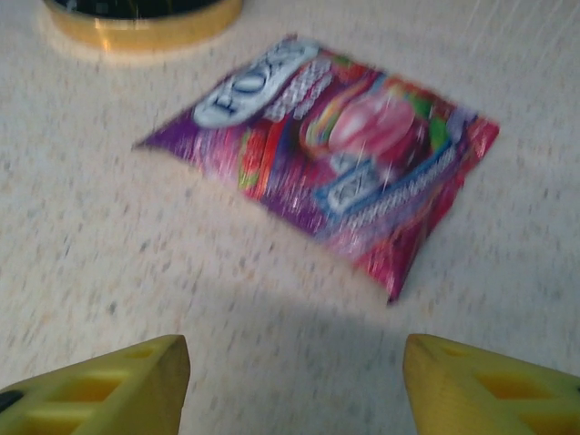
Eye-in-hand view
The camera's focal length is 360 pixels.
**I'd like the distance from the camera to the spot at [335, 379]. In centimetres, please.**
14.0 cm.

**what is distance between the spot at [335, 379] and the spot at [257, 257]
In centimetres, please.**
6.3 cm.

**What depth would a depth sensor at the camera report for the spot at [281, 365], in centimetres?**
14.2 cm.

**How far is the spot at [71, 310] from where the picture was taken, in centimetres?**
15.1 cm.

